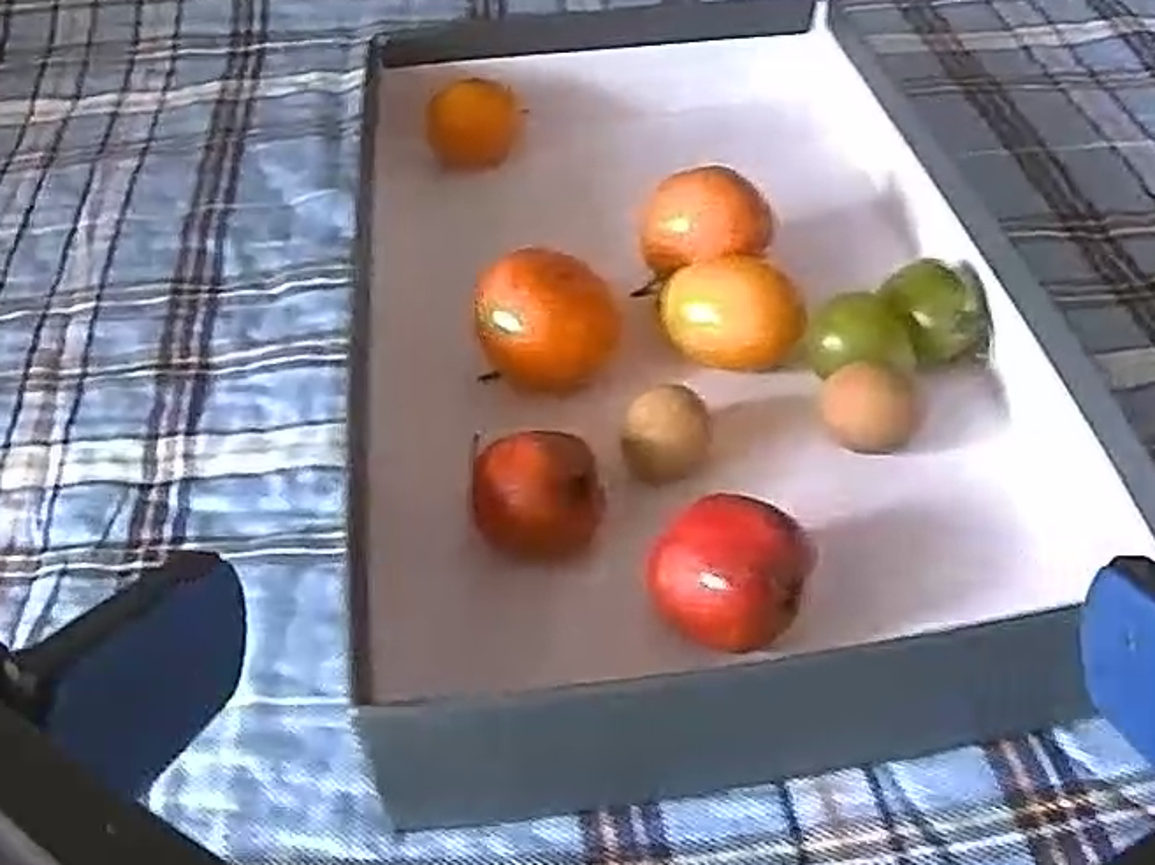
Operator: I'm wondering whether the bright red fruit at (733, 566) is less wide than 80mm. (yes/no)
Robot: yes
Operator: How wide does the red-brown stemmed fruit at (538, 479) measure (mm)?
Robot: 32mm
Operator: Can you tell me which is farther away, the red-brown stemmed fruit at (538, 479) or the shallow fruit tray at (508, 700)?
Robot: the red-brown stemmed fruit
